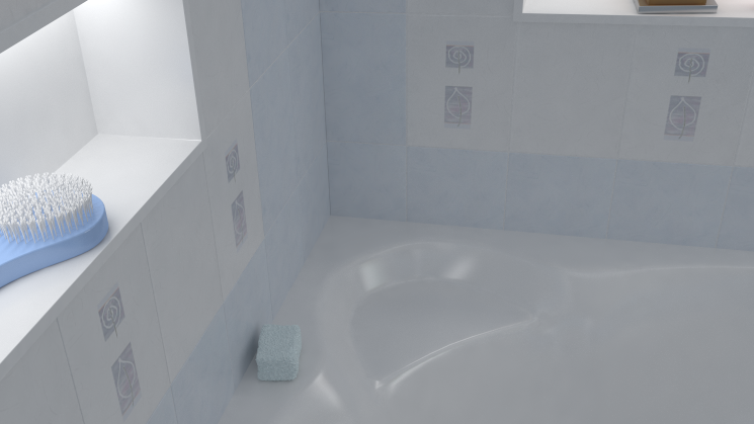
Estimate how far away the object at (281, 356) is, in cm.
189.6
